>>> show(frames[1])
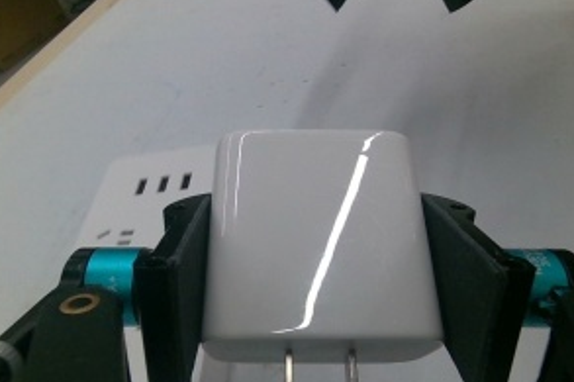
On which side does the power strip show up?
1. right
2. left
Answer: 2
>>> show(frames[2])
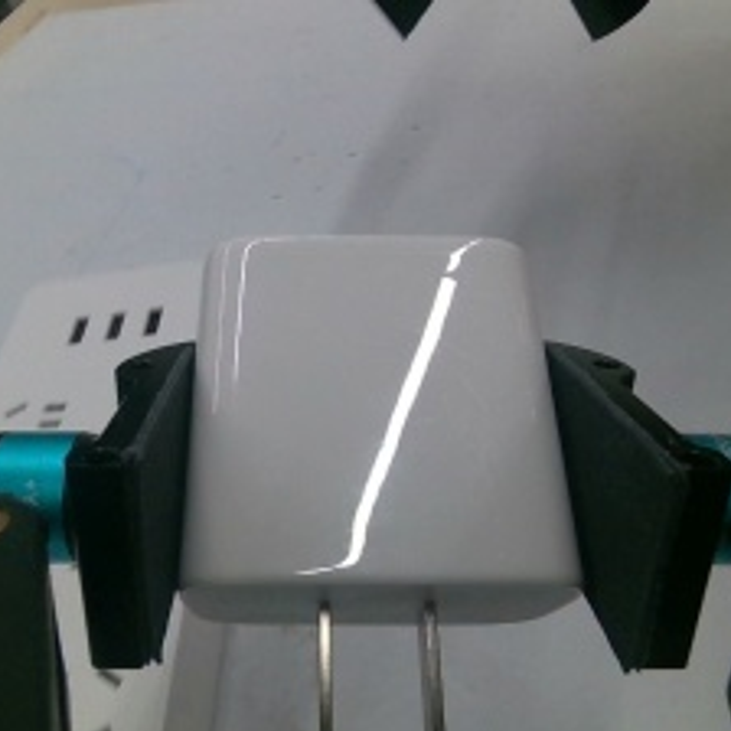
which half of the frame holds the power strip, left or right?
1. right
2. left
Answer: 2
